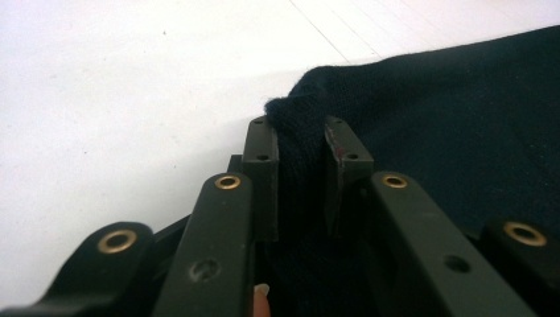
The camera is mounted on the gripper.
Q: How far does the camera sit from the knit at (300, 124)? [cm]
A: about 10.4 centimetres
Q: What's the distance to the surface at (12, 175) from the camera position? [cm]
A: about 11.0 centimetres
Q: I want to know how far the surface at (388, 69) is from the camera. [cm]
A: about 17.3 centimetres
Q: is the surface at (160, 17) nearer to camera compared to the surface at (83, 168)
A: no
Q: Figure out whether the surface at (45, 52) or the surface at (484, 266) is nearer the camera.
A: the surface at (484, 266)
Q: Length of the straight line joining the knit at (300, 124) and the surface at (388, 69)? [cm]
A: about 10.0 centimetres
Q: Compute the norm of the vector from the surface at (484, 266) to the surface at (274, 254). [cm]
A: about 6.1 centimetres
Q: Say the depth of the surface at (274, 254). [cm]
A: about 9.6 centimetres
